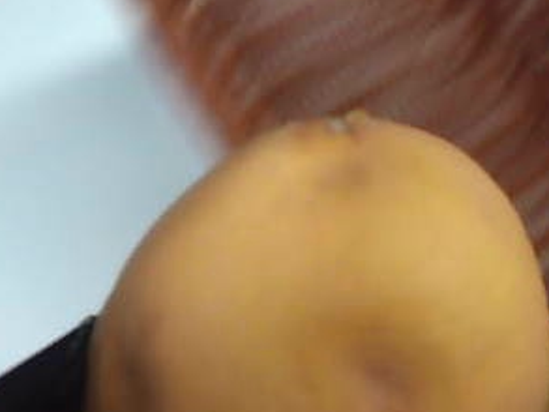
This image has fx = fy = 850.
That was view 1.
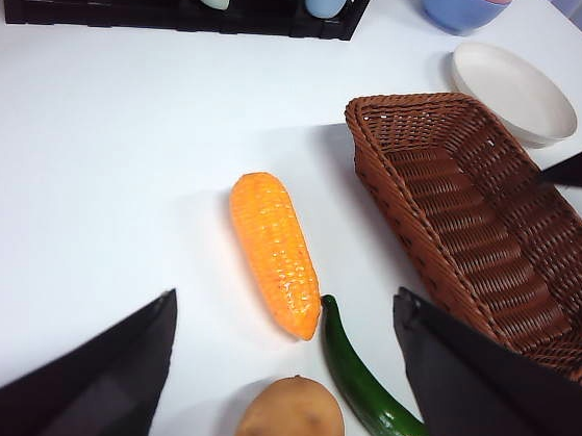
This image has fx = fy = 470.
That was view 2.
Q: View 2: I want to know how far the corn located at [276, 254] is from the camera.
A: 338 millimeters
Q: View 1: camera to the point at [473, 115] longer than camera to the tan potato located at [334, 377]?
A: Yes
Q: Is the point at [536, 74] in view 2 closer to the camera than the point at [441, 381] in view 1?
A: No
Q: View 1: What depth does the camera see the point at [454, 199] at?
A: 100 millimeters
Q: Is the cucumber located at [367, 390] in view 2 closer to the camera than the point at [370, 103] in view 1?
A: Yes
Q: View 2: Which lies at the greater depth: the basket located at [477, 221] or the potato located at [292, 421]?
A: The basket
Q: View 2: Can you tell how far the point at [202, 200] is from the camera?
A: 399 millimeters
